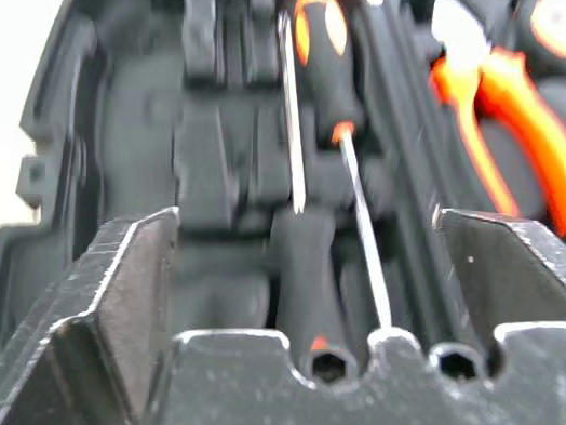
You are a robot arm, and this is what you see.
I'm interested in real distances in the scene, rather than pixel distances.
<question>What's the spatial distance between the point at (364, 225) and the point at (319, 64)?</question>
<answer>Around 0.077 metres.</answer>
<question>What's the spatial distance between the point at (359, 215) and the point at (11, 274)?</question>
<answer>Around 0.116 metres.</answer>
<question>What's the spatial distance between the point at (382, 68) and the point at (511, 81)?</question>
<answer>Around 0.057 metres.</answer>
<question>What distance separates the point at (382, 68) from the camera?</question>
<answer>0.185 metres from the camera.</answer>
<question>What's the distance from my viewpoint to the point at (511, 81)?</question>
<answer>0.188 metres or so.</answer>
